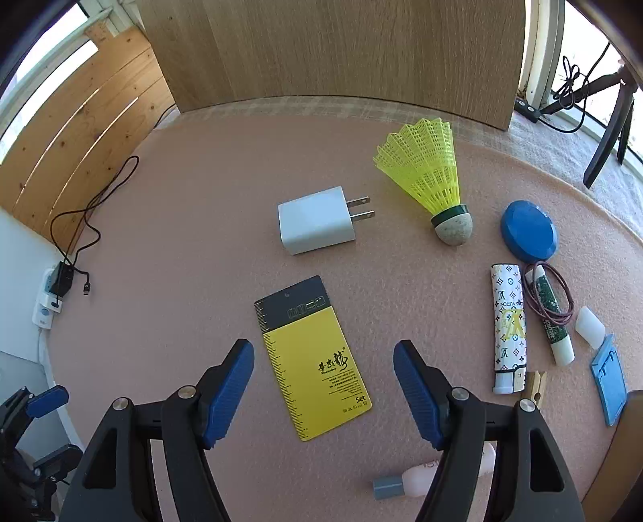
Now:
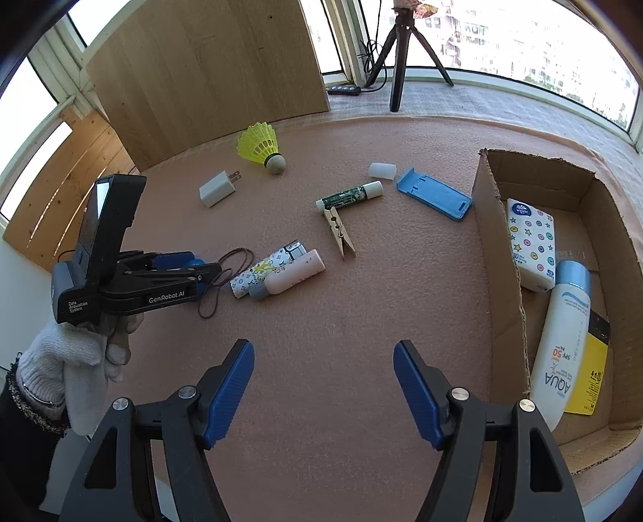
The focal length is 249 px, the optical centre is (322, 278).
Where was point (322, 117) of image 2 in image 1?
[500, 141]
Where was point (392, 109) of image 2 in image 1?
[586, 182]
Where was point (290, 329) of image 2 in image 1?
out of view
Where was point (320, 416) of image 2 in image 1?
out of view
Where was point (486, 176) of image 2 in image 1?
out of view
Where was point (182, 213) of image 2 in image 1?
[232, 234]
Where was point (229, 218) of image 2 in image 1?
[338, 311]
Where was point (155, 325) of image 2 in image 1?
hidden
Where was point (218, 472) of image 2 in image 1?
out of view
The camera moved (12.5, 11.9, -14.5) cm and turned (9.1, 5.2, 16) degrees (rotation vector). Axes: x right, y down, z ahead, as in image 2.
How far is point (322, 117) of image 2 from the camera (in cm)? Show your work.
Same point in image 1: (500, 141)
Lens distortion: too large to triangulate
Depth ≈ 35.8 cm
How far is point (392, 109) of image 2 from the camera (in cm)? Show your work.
Same point in image 1: (586, 182)
Lens distortion: too large to triangulate
Depth ≈ 32.0 cm
